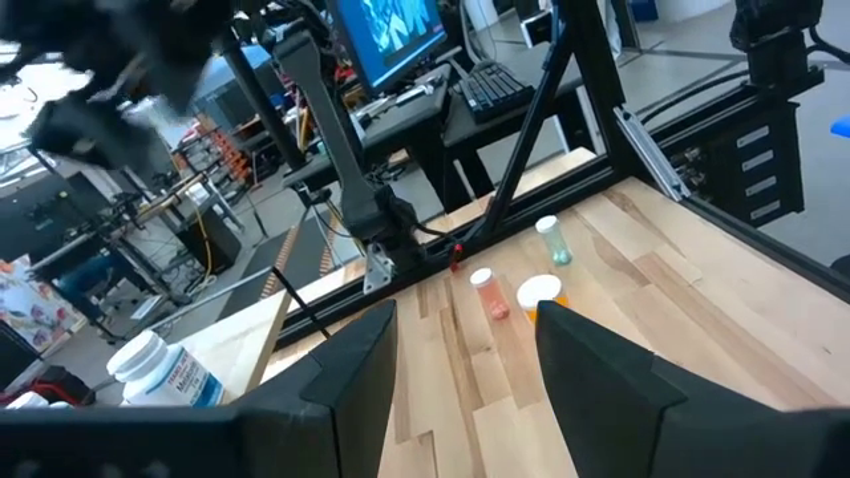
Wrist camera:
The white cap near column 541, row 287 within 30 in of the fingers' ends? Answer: yes
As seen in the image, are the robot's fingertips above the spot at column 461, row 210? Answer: no
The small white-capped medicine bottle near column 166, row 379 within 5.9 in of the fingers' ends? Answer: no
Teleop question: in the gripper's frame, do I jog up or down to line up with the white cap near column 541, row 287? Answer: down
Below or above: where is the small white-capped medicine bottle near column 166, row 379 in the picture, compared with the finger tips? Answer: below
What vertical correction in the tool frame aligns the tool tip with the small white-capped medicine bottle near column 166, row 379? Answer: 6.1 in down
